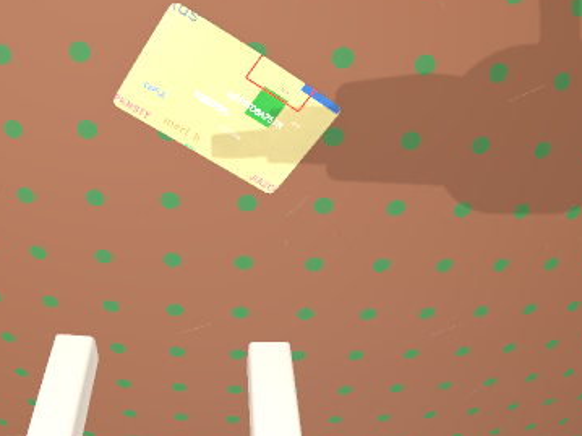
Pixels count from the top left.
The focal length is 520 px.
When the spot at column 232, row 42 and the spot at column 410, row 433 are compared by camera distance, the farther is the spot at column 410, row 433.
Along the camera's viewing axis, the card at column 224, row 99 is 219 millimeters out.
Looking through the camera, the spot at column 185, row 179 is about 241 millimeters away.
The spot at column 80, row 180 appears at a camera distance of 236 millimeters.
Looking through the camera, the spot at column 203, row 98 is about 217 millimeters away.
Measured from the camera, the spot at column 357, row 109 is 228 millimeters away.
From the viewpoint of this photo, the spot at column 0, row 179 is 231 millimeters away.
